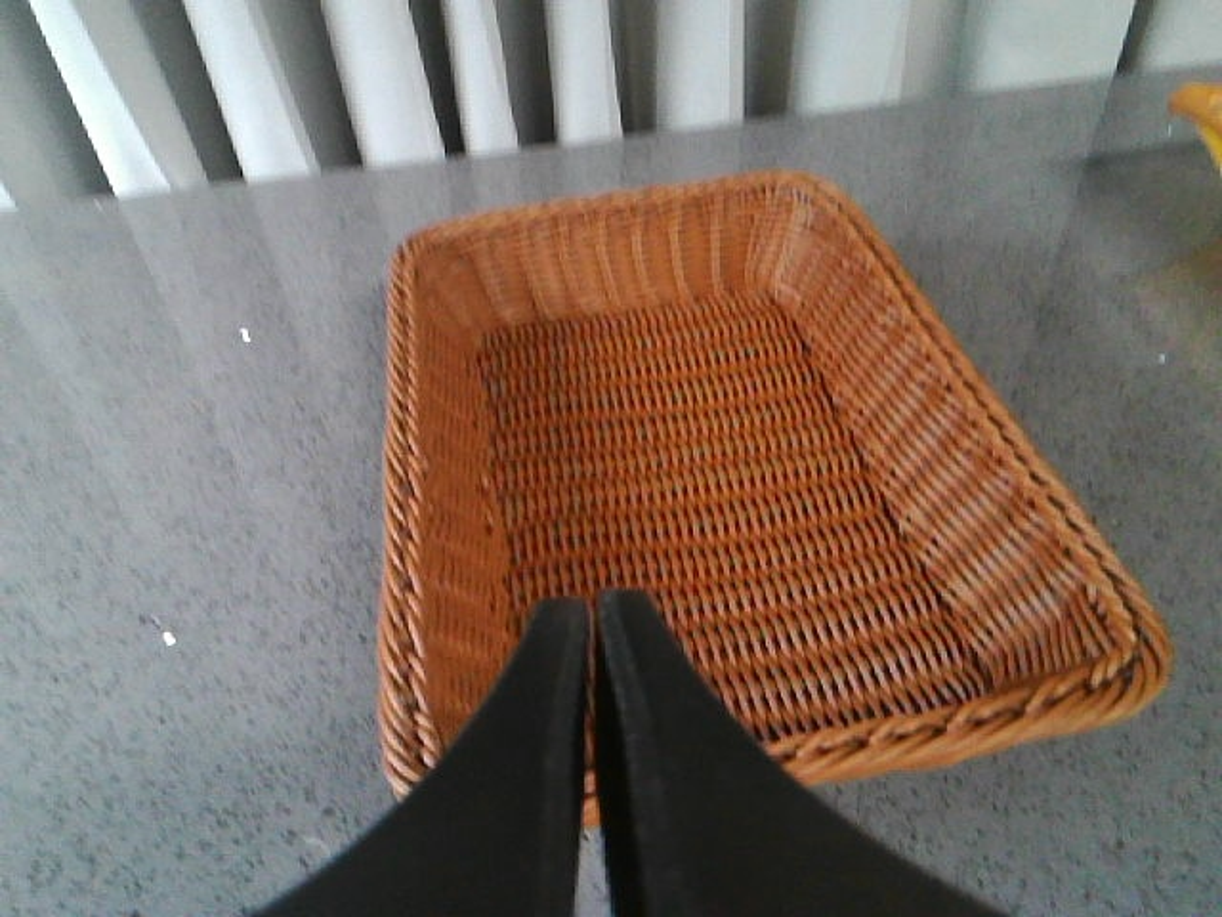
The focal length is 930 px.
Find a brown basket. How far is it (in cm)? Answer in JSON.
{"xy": [690, 392], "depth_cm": 46.6}
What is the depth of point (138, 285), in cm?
58.7
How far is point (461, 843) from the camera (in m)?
0.065
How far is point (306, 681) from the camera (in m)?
0.371
